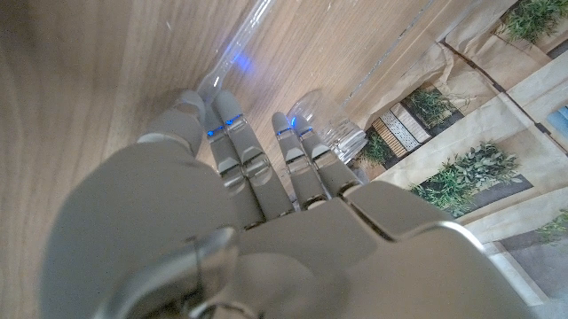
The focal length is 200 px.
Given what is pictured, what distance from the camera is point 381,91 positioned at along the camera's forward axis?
20.42 inches

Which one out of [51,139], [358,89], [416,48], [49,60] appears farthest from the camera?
[416,48]

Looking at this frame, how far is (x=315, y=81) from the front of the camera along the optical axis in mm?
242

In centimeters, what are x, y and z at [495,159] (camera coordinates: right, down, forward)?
(49.4, -0.9, 45.5)

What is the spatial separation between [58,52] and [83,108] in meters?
0.028

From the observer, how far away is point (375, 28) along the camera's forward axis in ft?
0.799

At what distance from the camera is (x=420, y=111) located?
0.521 metres

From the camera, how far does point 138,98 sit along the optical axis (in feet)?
0.384

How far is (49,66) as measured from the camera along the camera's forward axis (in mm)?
83

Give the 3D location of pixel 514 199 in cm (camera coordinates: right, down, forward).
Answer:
(52.8, 7.4, 44.8)

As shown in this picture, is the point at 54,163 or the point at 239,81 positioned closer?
the point at 54,163

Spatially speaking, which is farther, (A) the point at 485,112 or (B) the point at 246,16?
(A) the point at 485,112

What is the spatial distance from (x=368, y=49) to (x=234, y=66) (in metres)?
0.216

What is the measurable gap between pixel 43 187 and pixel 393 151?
0.645 meters

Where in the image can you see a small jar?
(333,124)

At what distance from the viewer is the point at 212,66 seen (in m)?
0.133

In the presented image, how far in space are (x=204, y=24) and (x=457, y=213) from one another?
2.181ft

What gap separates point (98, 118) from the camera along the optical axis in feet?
0.363
